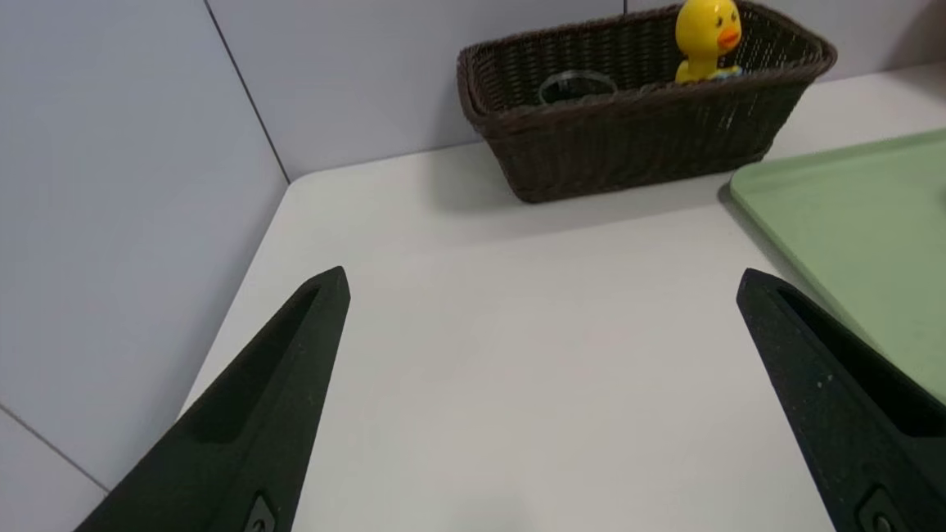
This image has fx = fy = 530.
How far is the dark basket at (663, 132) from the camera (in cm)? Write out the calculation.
True span ≈ 27.0 cm
Edge pixels: (475, 127), (831, 66)
Span in pixels = √((831 - 475)² + (127 - 66)²) = 361 px
Distance from the camera = focal length · true span / span in pixels = 530 · 27.0 / 361 = 39.6 cm
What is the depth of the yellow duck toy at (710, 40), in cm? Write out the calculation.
True span ≈ 5.3 cm
Edge pixels: (677, 41), (740, 40)
Span in pixels = √((740 - 677)² + (41 - 40)²) = 63 px
Distance from the camera = focal length · true span / span in pixels = 530 · 5.3 / 63 = 44.6 cm
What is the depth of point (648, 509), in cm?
25.7
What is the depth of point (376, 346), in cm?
37.7
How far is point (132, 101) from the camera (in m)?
0.386
